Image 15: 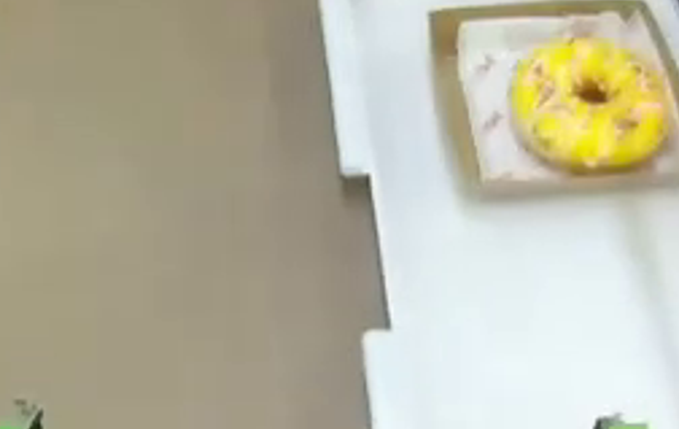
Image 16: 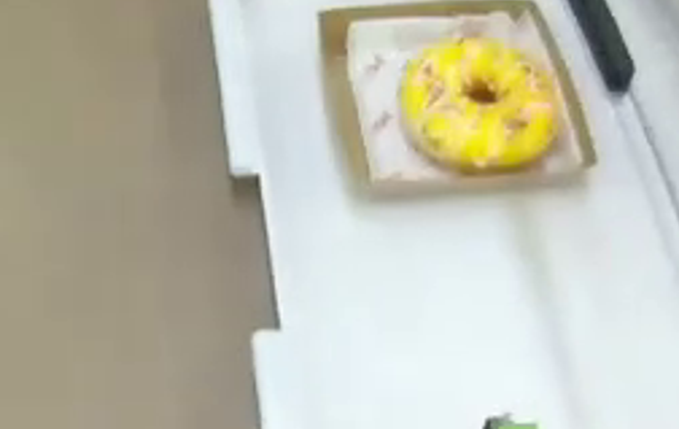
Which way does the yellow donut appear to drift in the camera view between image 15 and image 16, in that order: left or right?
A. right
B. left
B
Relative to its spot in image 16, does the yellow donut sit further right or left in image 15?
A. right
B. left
A
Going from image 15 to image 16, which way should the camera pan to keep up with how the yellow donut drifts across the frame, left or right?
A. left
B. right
A
